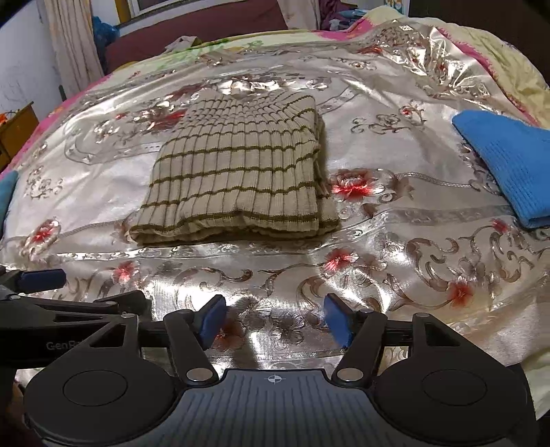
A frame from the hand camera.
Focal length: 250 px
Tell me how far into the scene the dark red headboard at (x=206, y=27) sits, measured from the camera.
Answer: About 149 centimeters from the camera.
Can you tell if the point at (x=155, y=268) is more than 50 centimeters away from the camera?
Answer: nope
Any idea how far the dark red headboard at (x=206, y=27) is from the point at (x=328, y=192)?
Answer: Just about 214 centimeters.
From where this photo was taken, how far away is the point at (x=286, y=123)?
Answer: Estimated at 25 centimeters.
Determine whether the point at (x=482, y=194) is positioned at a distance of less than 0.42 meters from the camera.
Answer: yep
